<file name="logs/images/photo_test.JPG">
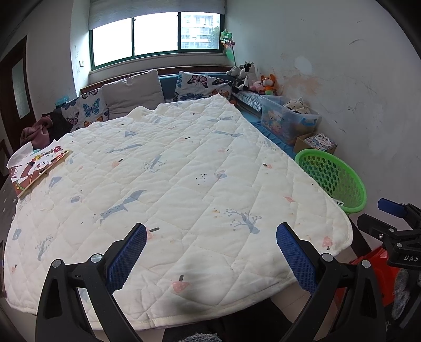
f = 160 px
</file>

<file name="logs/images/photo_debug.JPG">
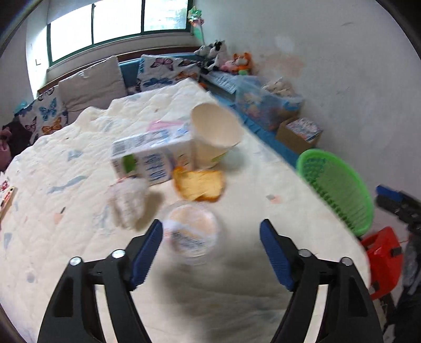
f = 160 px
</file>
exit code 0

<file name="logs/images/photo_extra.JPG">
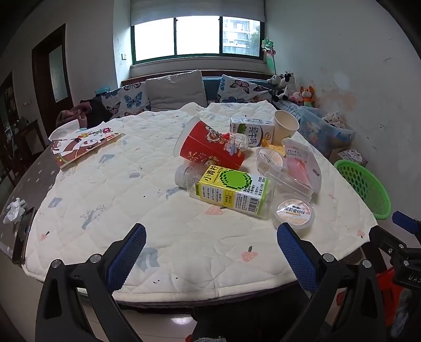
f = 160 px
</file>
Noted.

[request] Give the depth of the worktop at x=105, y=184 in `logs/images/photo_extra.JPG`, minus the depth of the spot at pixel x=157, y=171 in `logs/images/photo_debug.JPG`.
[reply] 89mm
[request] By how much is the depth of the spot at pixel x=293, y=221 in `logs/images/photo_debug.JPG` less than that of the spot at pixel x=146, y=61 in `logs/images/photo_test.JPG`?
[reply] 1488mm
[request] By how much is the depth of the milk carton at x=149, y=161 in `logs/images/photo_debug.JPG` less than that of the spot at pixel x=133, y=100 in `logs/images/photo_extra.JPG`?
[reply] 1227mm
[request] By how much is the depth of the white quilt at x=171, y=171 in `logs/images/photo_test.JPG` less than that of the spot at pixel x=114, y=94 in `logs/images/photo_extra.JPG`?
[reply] 1045mm
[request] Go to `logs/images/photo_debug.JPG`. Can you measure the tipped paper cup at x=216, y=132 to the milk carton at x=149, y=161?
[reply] 94mm
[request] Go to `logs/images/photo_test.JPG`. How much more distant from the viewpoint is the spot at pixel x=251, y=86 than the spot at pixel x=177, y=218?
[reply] 1168mm
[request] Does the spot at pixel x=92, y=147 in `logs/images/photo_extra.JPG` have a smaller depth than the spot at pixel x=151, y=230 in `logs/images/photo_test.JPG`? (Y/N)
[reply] N
